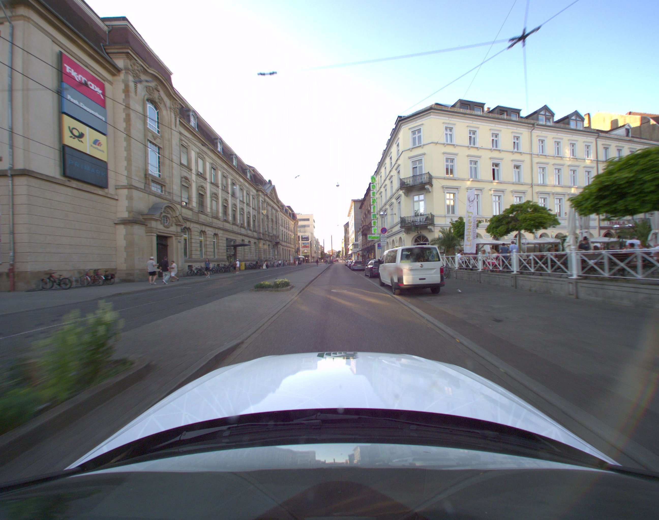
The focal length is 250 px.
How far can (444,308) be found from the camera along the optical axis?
6874 millimetres

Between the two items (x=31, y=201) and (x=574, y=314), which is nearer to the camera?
(x=574, y=314)

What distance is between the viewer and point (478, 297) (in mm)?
8349

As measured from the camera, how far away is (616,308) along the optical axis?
19.2ft

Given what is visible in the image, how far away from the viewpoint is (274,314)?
22.3 ft

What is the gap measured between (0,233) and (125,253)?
605 centimetres

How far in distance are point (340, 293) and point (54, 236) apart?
61.3 ft

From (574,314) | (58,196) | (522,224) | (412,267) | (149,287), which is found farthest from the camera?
(58,196)

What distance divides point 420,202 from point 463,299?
738 inches

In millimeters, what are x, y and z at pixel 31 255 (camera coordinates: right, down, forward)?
(-17573, -167, 14295)

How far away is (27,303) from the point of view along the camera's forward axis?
9404 millimetres

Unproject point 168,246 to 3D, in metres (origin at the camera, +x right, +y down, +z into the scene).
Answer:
(-16.14, -1.20, 24.10)

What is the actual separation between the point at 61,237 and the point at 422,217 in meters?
28.0

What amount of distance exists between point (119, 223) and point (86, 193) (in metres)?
2.86

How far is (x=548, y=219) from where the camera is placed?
10.1 meters

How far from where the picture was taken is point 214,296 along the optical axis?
9.25 m

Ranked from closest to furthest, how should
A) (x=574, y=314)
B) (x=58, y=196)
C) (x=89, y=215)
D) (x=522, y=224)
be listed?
1. (x=574, y=314)
2. (x=522, y=224)
3. (x=58, y=196)
4. (x=89, y=215)

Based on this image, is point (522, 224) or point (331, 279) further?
point (331, 279)

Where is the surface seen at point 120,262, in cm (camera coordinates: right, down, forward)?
(-1712, 28, 1972)

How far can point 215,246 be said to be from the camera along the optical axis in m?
35.3

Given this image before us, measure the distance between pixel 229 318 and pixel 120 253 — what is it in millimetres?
19879

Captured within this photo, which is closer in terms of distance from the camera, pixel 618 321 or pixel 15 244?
pixel 618 321

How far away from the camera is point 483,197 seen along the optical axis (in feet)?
83.1
